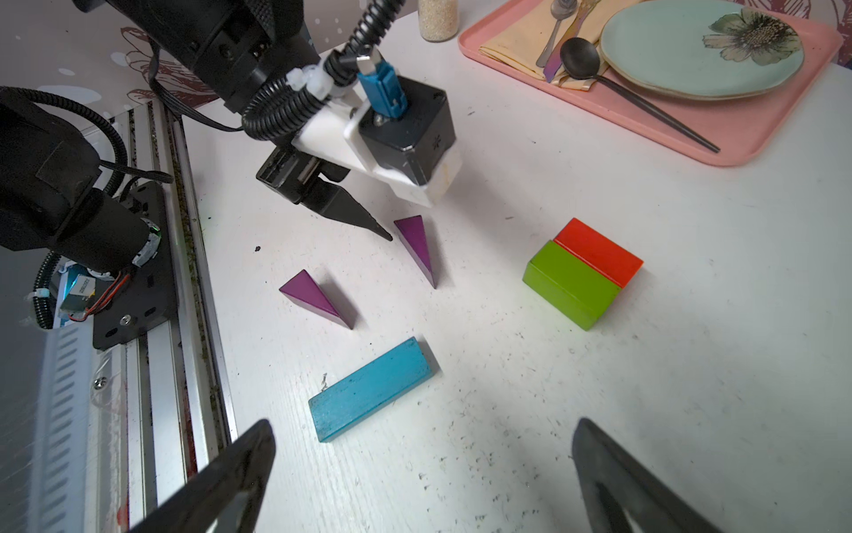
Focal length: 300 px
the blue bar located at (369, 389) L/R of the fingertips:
left
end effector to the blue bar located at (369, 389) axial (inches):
3.7
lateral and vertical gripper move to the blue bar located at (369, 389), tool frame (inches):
left 1.6, then down 3.4
